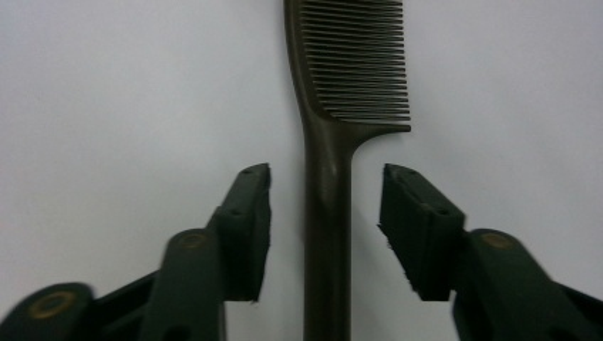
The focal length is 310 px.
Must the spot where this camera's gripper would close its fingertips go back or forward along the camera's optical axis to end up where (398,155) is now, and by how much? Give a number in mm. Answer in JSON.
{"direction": "forward", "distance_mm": 22}

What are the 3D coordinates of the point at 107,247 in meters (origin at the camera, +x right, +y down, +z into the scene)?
(-0.080, 0.032, 0.127)

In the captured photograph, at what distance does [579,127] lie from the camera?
140 millimetres

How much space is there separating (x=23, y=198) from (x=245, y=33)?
0.113 m

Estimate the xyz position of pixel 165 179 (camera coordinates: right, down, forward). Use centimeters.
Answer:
(-5.6, 0.4, 12.8)

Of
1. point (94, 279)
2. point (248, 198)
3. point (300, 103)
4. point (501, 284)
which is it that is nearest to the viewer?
point (501, 284)

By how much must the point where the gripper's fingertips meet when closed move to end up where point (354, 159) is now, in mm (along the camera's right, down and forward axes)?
(14, -11, 20)

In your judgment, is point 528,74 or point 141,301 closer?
point 141,301

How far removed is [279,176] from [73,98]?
91 mm

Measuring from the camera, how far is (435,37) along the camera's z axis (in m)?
0.135

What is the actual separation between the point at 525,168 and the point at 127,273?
0.586ft

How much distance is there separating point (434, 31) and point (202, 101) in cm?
10.5

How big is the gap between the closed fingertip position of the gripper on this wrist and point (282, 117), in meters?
0.038

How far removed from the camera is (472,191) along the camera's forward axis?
136 mm

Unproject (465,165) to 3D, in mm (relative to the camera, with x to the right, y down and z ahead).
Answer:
(73, -2, 136)

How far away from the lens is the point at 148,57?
12.8 cm

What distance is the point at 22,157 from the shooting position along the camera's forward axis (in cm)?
12.5

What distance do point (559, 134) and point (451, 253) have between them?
0.113 meters

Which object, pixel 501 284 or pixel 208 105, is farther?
pixel 208 105

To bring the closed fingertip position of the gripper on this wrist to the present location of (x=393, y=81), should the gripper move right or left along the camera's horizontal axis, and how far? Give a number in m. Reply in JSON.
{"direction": "right", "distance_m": 0.026}

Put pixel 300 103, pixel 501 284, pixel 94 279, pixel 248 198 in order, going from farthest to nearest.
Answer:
pixel 94 279, pixel 300 103, pixel 248 198, pixel 501 284

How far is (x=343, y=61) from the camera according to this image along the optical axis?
10.9 cm

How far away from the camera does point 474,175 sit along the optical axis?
0.447ft

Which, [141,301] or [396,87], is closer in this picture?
[141,301]

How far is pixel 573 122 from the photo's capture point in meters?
0.139

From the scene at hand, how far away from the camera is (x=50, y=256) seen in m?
0.125

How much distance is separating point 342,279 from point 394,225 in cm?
2.7
